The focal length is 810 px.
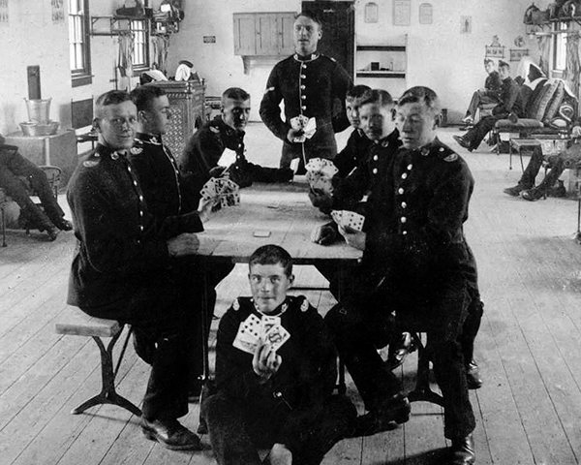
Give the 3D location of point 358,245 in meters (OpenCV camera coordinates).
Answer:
(0.28, 0.05, 3.34)

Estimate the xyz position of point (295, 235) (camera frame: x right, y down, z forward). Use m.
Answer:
(0.02, 0.01, 3.55)

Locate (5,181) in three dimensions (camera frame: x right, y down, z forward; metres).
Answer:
(-2.43, -0.43, 6.88)

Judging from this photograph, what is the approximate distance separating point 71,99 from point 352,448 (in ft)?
26.1

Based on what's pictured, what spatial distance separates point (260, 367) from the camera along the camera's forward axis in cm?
288

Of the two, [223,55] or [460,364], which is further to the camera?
[223,55]

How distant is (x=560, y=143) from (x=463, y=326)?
18.0ft

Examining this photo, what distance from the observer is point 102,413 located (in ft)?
11.6

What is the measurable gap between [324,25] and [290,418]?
520 inches

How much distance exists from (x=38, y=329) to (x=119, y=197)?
1648 millimetres

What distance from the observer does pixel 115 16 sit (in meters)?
12.0

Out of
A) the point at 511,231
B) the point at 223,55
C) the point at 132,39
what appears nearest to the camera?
the point at 511,231

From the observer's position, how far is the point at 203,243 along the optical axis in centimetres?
344

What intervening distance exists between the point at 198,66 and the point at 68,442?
1359 centimetres

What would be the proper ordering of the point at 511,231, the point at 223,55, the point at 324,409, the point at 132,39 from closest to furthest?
1. the point at 324,409
2. the point at 511,231
3. the point at 132,39
4. the point at 223,55

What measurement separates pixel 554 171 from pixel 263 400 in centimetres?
620

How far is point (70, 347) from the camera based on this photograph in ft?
14.3

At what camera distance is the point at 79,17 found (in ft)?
35.9

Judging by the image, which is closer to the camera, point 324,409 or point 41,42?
point 324,409

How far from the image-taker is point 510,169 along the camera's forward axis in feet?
34.9

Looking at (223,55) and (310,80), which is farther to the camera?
(223,55)

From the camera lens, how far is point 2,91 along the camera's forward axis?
314 inches

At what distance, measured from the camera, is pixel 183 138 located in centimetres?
1092
